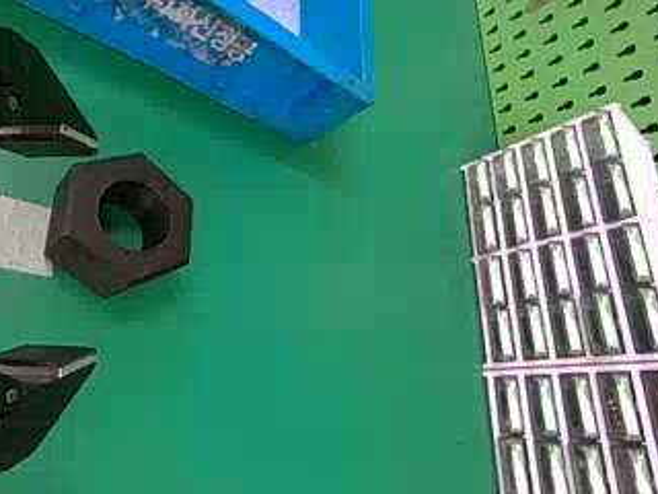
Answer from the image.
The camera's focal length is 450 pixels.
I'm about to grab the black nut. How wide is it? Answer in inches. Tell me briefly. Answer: The black nut is roughly 3.7 inches across.
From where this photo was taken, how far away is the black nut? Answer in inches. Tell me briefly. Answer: The depth of the black nut is 12.0 inches.
